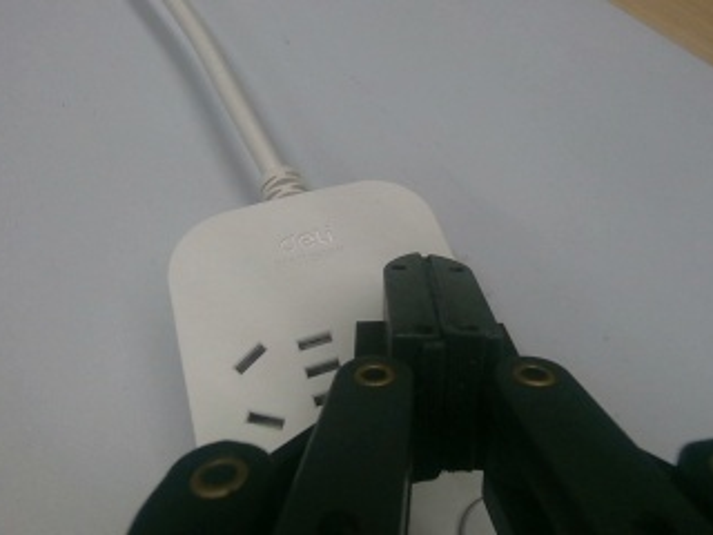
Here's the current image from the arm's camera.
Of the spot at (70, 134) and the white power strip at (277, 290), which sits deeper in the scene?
The spot at (70, 134)
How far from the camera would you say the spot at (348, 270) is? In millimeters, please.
113 mm
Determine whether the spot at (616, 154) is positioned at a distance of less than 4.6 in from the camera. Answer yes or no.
No
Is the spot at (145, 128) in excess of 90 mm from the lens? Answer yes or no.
Yes
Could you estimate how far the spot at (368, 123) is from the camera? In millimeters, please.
178 mm
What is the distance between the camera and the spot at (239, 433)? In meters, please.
0.095 m
